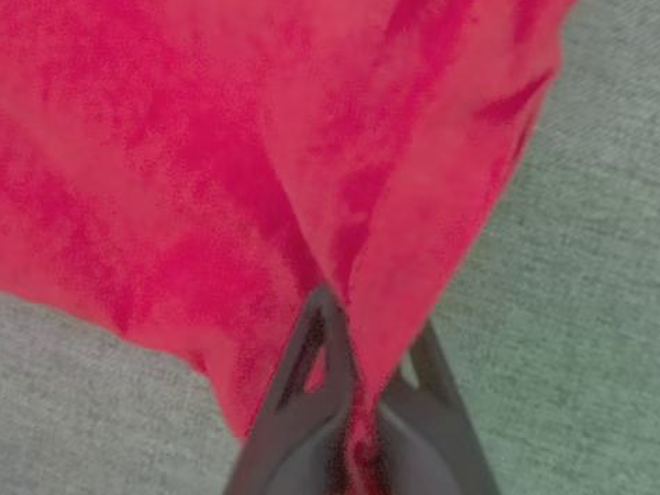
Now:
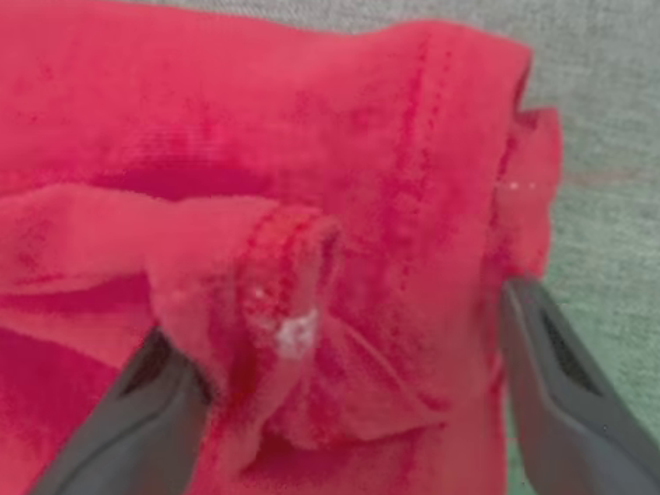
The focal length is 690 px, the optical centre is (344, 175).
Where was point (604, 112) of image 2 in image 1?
out of view
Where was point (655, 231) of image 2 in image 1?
out of view
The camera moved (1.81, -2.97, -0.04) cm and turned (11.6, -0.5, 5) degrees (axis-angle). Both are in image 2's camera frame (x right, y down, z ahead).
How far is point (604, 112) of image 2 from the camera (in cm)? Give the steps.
Match in image 1: out of view, so can't triangulate
Estimated depth ≈ 12.1 cm
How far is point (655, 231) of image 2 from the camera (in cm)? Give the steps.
Match in image 1: out of view, so can't triangulate
Estimated depth ≈ 11.6 cm
